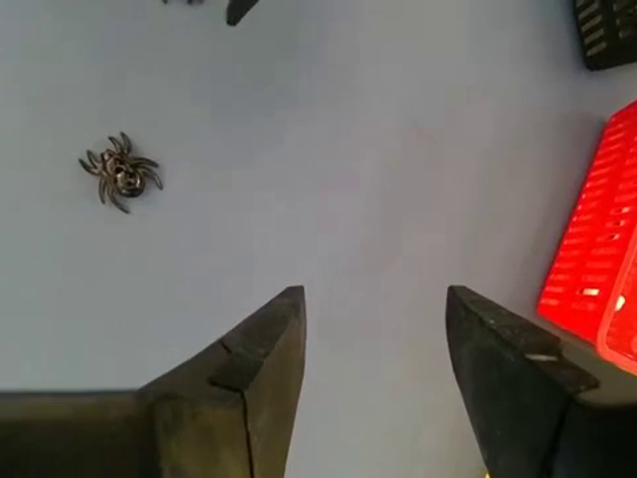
What is the distance between the camera and pixel (321, 31) (cm)?
21.0cm
Say the depth of pixel (288, 206). [cm]
20.5cm
What's the camera depth reading for pixel (446, 167) (cm)?
22.2cm
From this vantage point, how far off is pixel (364, 72) (cm)?
21.4cm
Which of pixel (429, 303) or pixel (569, 416) is the shorter distance from the camera?
pixel (569, 416)
